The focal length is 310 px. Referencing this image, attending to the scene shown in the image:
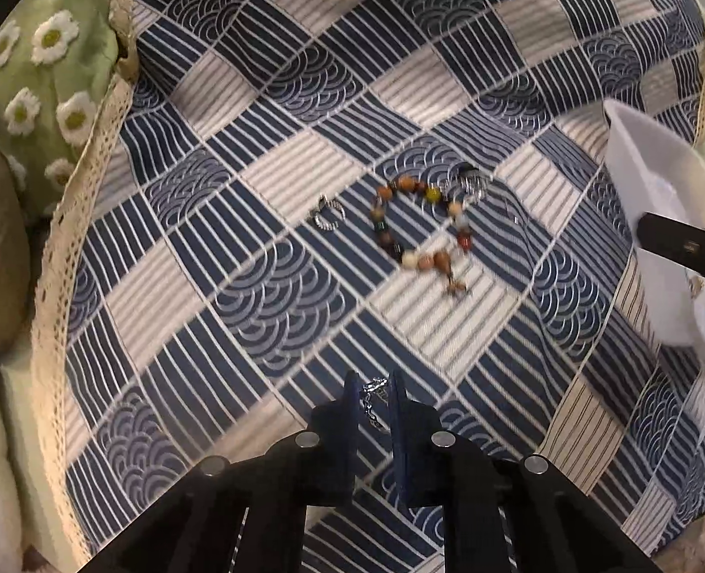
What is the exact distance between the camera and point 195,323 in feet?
0.61

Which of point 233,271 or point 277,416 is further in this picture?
point 233,271

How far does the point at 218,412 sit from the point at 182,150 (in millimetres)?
244

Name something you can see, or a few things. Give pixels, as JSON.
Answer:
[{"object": "silver ring", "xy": [375, 394]}, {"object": "beaded bracelet", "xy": [421, 226]}]

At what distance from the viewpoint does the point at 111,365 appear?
17.4 cm

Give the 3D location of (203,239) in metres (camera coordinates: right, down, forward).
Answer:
(-0.111, -0.036, 0.210)

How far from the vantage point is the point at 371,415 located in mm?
160

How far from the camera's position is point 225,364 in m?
0.18

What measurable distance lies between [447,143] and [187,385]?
27.6 cm

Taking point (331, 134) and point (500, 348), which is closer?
point (500, 348)

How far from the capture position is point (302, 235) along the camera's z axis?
21.0 cm

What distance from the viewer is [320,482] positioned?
6.6 centimetres

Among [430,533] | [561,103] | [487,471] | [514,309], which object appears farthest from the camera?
[561,103]

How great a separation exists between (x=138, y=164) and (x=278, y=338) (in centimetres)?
21.7

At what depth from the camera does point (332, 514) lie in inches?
5.58

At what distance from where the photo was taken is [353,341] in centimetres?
18.3

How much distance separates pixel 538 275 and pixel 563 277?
2.5 cm

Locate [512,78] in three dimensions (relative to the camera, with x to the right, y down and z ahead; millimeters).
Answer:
(159, -217, 231)
